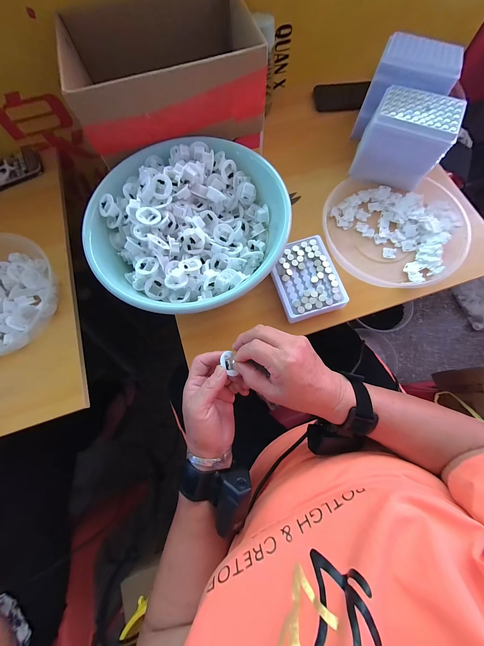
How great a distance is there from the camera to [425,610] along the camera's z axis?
141 millimetres

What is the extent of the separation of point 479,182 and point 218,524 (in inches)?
76.86

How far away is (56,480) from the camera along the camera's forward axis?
54.9cm

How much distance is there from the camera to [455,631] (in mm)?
130

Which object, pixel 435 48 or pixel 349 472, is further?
pixel 435 48

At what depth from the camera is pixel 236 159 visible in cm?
38.9

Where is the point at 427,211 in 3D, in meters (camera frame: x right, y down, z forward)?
(0.360, -0.217, 0.434)

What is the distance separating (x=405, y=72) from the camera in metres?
0.409

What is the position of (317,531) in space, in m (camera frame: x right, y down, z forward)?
(0.069, 0.188, 0.203)

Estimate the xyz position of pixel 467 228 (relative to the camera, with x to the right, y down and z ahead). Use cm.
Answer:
(40.5, -17.0, 40.2)

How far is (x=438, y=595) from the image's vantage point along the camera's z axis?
0.468ft

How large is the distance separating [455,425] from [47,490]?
81.0 centimetres

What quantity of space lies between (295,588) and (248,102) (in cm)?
62.0

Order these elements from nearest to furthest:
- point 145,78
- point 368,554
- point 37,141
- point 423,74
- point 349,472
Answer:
point 368,554
point 349,472
point 145,78
point 423,74
point 37,141

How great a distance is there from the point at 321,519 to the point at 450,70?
2.352 ft

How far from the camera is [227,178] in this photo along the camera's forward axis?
1.288ft

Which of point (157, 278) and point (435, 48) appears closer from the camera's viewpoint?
point (157, 278)

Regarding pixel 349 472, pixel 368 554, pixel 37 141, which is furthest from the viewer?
pixel 37 141

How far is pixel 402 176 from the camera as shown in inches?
17.25

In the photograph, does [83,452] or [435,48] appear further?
[83,452]

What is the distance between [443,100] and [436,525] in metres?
0.622

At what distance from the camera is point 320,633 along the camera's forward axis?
0.154m

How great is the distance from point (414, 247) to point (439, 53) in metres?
0.341
